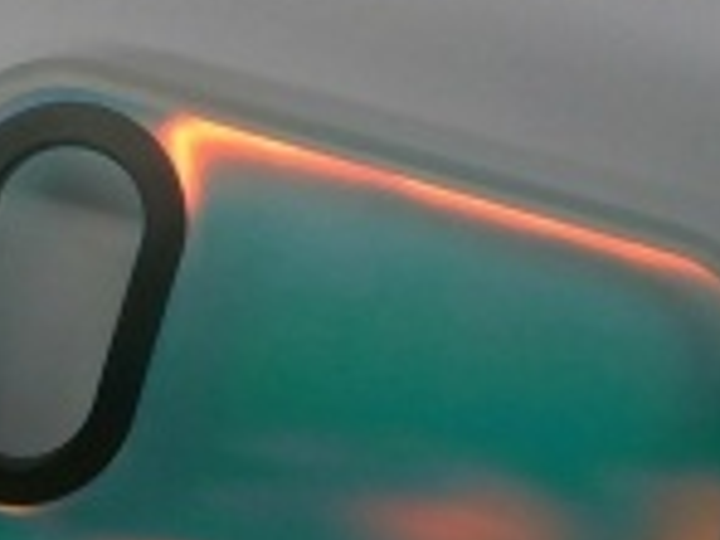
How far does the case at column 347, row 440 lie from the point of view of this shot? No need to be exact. 4 inches.
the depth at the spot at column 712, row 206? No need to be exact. 5 inches.
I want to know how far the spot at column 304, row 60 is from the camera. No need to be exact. 4 inches.
